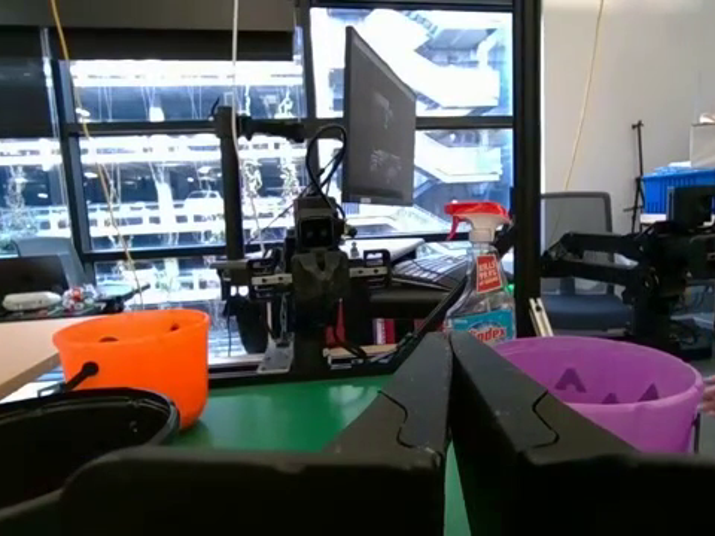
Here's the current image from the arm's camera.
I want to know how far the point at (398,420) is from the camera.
7 centimeters
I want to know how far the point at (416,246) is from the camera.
152 centimeters
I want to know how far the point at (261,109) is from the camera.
345 centimeters
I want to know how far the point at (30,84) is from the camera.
316 centimeters
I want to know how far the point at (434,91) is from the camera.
347 centimeters
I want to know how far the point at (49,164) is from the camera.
323 centimeters
